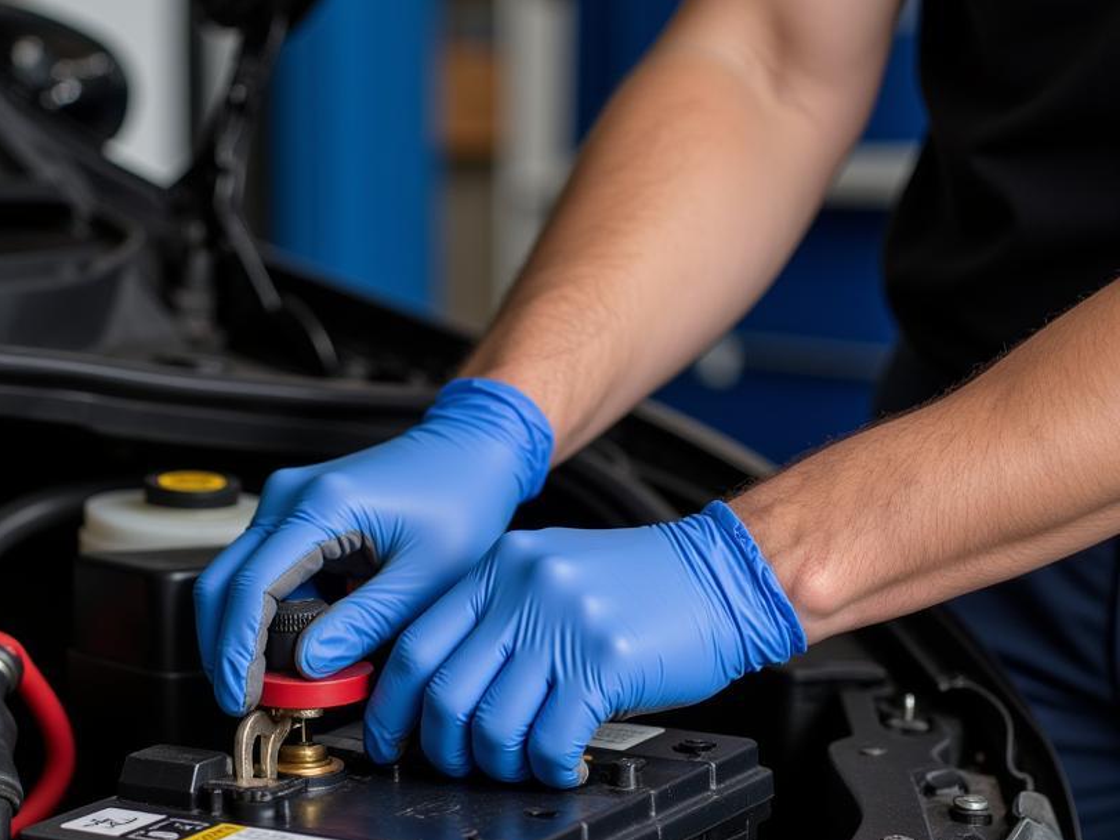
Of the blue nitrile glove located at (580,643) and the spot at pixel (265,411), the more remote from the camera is the spot at pixel (265,411).
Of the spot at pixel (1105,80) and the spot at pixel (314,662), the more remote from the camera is the spot at pixel (1105,80).
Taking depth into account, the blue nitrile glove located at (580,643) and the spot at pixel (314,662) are 0.1 m apart.
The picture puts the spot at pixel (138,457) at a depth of 1.4 m.
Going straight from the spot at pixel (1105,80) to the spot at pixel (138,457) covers 0.5 m.
